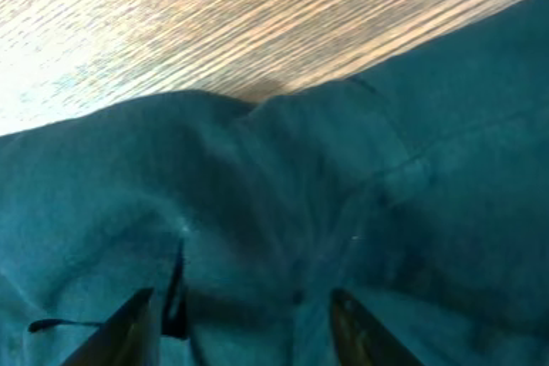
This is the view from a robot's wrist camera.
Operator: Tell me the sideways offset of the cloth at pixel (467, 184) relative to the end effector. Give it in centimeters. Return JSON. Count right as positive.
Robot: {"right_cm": 5.9}
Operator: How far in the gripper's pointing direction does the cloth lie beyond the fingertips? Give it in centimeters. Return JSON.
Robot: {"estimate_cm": 3.6}
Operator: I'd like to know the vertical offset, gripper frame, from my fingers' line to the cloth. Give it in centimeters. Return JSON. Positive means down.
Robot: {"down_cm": -0.9}
